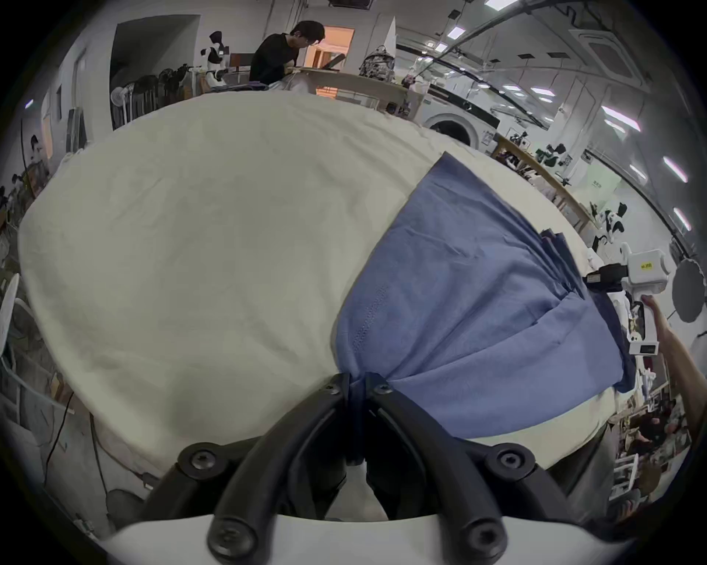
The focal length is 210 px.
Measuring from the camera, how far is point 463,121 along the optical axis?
3.439ft

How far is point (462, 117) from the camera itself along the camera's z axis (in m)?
1.024

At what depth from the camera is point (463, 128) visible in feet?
3.602

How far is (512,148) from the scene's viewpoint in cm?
107.5
